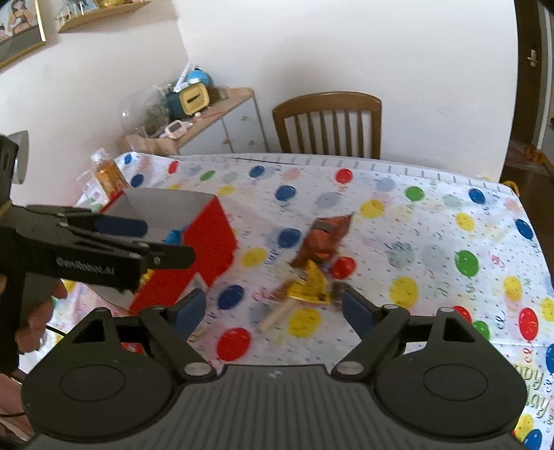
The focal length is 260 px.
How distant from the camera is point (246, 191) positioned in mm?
549

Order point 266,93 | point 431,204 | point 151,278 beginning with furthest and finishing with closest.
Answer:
1. point 266,93
2. point 431,204
3. point 151,278

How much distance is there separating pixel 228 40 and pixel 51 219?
4.055ft

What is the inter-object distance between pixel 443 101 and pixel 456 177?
652mm

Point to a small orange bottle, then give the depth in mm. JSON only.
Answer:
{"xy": [108, 174], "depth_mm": 545}

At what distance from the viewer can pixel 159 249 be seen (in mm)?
171

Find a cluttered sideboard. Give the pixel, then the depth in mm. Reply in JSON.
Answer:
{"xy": [208, 121], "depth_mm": 940}

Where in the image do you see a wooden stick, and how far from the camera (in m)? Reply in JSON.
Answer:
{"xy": [277, 317], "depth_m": 0.317}

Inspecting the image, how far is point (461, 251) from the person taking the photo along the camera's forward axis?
32.2cm

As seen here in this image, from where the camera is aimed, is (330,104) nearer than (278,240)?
No

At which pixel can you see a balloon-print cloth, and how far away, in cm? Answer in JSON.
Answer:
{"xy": [433, 222], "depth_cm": 37.6}

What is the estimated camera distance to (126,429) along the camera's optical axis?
0.032 m

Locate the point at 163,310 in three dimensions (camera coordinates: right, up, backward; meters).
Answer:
(-0.042, -0.030, -0.090)

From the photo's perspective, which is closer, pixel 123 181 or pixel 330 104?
pixel 123 181

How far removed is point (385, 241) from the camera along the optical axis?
374mm

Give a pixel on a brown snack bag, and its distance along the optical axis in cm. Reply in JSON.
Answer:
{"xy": [323, 235], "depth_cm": 31.9}

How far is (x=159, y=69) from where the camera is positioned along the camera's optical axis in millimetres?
974

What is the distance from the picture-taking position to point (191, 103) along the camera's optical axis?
1.011 meters

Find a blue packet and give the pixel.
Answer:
[173, 237]

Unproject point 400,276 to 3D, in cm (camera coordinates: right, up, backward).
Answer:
(17.4, -6.1, -32.4)

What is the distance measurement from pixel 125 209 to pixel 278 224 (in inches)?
13.07

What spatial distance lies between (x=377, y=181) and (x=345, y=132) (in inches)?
24.53

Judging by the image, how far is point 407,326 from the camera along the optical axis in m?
0.079
